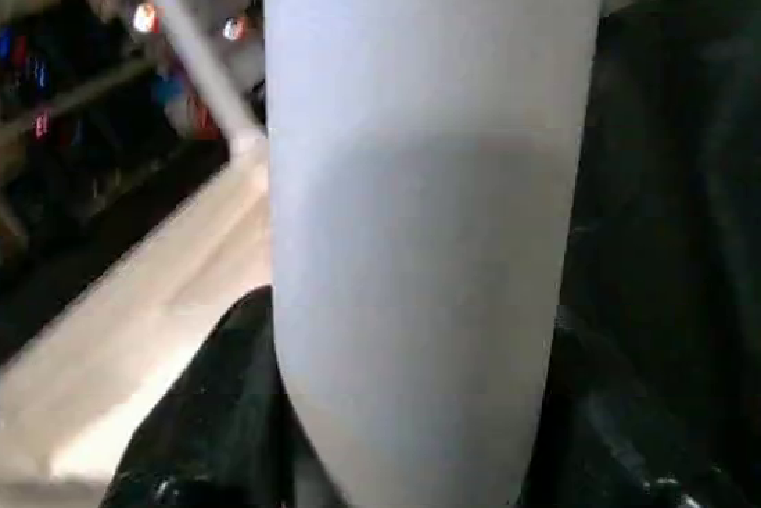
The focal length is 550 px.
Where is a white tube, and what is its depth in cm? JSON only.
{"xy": [431, 49], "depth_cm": 5.4}
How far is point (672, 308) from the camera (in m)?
0.228
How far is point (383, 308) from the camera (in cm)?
6.4
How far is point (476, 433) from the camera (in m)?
0.070
